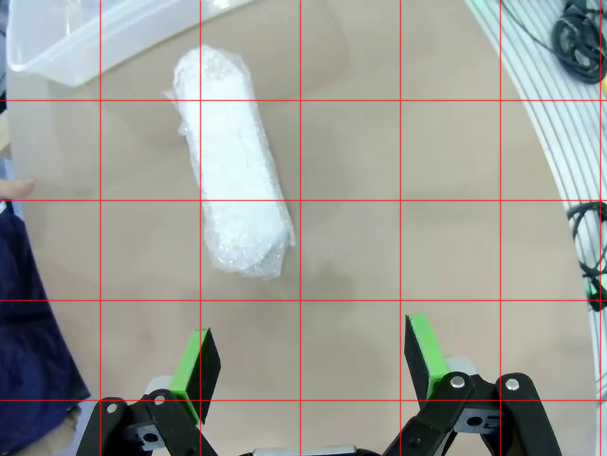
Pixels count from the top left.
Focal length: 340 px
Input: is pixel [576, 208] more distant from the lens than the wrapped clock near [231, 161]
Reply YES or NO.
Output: YES
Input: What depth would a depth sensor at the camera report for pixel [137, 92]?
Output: About 0.316 meters
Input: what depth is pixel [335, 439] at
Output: About 0.321 meters
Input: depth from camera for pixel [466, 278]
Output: About 0.325 meters
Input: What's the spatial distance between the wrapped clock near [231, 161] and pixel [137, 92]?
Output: About 0.177 meters
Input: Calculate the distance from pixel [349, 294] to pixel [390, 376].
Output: About 0.098 meters
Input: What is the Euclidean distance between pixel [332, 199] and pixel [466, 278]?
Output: About 0.158 meters
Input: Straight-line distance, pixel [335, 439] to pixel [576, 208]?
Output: About 0.515 meters
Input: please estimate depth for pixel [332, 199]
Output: About 0.321 meters
